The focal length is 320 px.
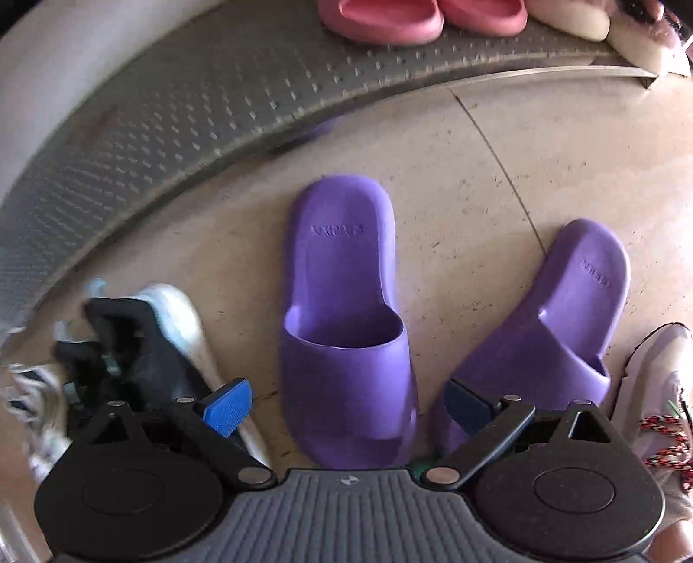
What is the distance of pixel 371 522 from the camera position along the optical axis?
1.73 inches

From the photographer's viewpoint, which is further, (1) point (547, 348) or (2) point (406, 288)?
(2) point (406, 288)

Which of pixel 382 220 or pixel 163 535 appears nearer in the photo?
pixel 163 535

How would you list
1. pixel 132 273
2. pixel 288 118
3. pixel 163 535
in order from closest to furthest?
pixel 163 535 → pixel 288 118 → pixel 132 273

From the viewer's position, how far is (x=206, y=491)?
5.0 cm

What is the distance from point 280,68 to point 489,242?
0.243 metres

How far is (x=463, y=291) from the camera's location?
243 millimetres

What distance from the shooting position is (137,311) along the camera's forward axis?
0.641 ft

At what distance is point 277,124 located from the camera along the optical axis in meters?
0.229

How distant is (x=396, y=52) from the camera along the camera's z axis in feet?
0.718

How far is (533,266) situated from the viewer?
237mm

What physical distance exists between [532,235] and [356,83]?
0.645 ft

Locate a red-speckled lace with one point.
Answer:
(663, 424)

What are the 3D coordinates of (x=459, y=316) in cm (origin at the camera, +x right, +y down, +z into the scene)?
(8.6, 1.0, 24.2)

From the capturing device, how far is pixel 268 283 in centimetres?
26.3

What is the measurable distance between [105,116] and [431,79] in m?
0.383

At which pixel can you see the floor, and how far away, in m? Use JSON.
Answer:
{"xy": [497, 173], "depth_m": 0.249}

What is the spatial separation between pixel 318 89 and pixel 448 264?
0.181 metres

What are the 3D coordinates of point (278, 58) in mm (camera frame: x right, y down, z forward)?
(-67, -232, 233)
